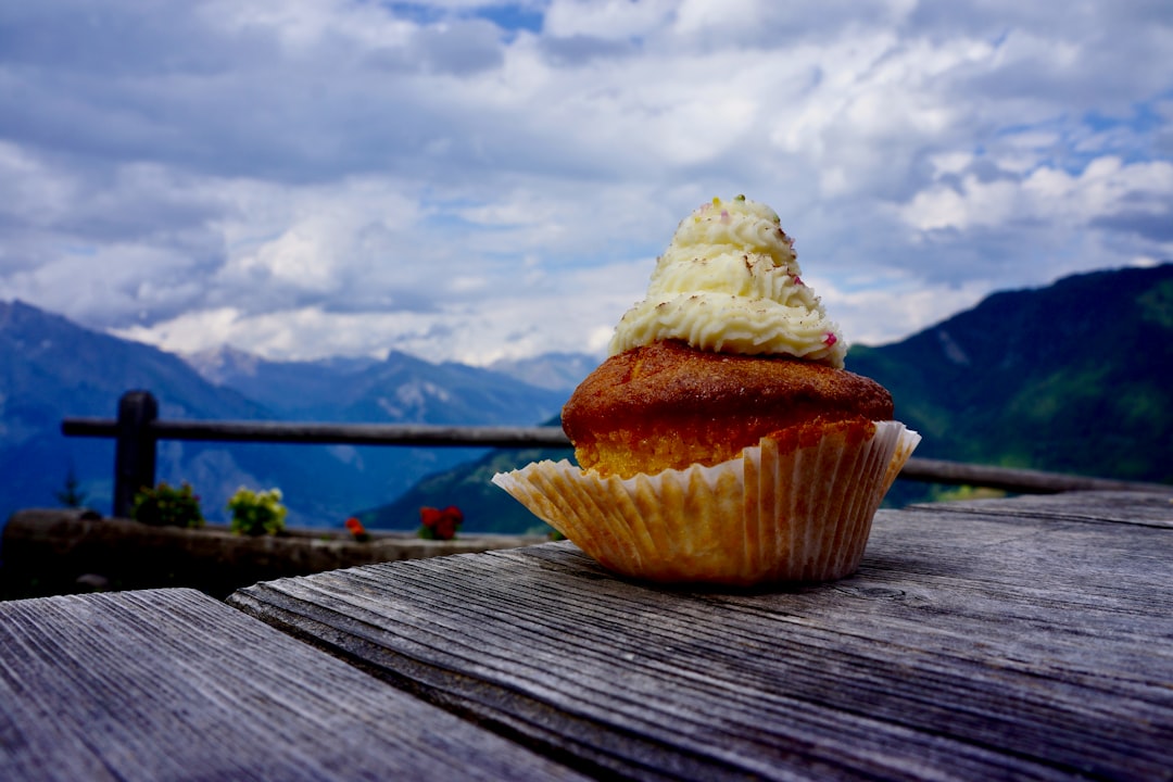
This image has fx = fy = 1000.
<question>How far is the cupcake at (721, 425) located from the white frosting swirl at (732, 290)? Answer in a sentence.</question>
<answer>The real-world distance between the cupcake at (721, 425) and the white frosting swirl at (732, 290) is approximately 31 mm.</answer>
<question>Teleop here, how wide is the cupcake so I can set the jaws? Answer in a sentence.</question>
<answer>The real-world width of the cupcake is close to 74 mm.</answer>
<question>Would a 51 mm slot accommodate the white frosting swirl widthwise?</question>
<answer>yes</answer>
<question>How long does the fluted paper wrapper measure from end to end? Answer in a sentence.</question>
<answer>At its longest, the fluted paper wrapper measures roughly 74 mm.</answer>
